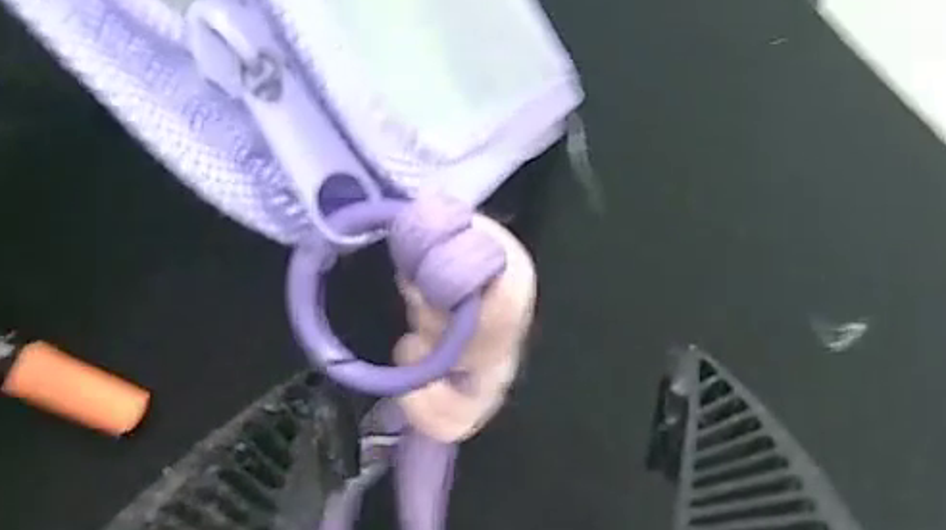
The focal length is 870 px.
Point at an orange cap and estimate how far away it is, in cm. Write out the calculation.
Position in the image: (50, 379)
Edge pixels: (16, 363), (139, 421)
Span in the image = √((139 − 16)² + (421 − 363)²) = 136 px
True span ≈ 2.7 cm
Depth = focal length × true span / span in the image = 870 × 2.7 / 136 = 17.3 cm
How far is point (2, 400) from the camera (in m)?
0.179
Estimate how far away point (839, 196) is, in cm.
36.4
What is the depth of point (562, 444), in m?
0.244
